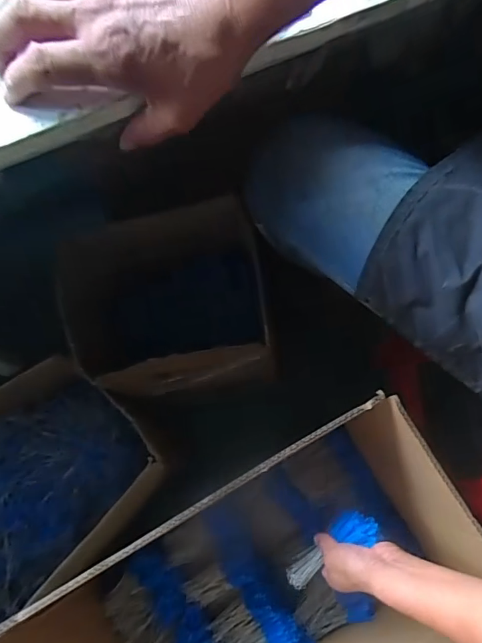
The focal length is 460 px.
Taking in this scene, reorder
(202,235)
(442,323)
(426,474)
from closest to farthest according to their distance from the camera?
(442,323), (426,474), (202,235)

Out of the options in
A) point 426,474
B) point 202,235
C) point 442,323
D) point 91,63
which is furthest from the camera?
point 202,235

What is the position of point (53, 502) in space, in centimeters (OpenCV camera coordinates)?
(-30.0, 29.4, 74.4)

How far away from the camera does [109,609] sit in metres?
0.76

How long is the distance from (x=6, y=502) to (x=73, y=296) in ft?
1.14

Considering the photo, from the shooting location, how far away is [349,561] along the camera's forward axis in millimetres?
497

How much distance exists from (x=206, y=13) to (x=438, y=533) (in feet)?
2.15

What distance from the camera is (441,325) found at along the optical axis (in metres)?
0.39

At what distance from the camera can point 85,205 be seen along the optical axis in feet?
2.35

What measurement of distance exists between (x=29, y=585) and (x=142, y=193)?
0.66 metres

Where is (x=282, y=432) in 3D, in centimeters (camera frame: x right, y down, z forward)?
(7.7, 20.5, 81.7)

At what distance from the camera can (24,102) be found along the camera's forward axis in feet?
1.14

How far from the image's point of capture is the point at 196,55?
31.4 cm

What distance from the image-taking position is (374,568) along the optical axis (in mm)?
473

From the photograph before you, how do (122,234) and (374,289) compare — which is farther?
(122,234)

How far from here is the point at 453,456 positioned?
54.0 centimetres

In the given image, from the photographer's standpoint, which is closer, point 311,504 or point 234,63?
point 234,63

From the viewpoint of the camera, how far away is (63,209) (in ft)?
2.34

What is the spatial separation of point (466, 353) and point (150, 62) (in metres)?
0.32

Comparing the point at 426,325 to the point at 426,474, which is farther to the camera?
the point at 426,474

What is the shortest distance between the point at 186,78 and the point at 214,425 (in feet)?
1.94

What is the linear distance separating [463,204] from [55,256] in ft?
1.94

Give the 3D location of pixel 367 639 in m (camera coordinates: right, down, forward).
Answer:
(0.191, 0.483, 0.632)
